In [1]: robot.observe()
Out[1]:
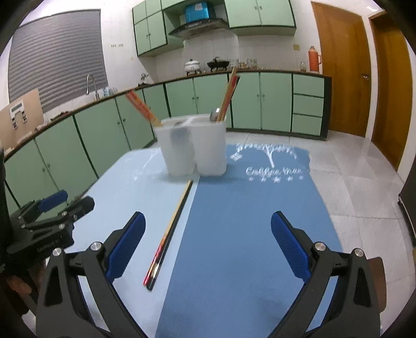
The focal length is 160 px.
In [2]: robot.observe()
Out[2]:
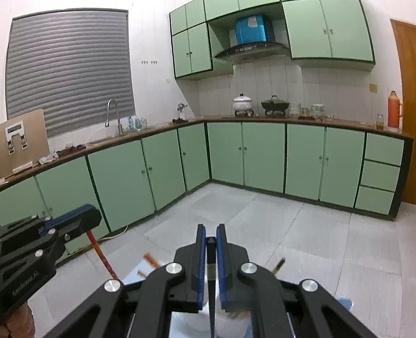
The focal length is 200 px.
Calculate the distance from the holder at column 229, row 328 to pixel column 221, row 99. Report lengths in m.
Roughly 2.663 m.
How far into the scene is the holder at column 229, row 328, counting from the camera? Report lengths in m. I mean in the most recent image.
Roughly 0.273 m.
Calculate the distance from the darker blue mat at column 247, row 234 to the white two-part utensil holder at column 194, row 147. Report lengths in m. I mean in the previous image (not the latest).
Roughly 0.202 m.
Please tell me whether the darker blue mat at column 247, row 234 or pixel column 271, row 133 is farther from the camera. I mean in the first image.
Pixel column 271, row 133.
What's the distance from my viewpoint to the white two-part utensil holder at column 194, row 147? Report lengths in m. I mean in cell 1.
Roughly 0.332 m.
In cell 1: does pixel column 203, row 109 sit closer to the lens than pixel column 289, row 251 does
Nope.
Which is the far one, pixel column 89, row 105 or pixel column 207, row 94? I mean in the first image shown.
Pixel column 207, row 94.
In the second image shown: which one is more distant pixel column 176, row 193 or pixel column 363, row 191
Pixel column 176, row 193.
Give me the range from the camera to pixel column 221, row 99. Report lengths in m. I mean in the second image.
Roughly 2.614 m.
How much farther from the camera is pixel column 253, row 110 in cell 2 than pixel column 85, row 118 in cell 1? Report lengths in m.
1.269 m.
